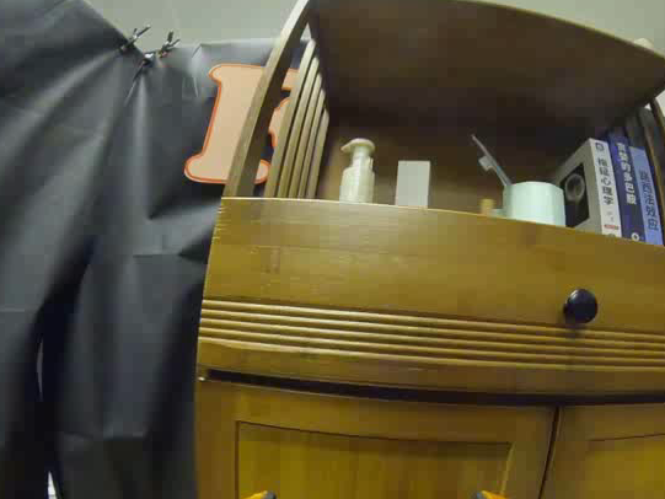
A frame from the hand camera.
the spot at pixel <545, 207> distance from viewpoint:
40.8 cm
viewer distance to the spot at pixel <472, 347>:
23.8 cm
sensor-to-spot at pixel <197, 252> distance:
71.4 cm
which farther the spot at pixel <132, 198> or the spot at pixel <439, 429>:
the spot at pixel <132, 198>
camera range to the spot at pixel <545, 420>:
22.5 cm
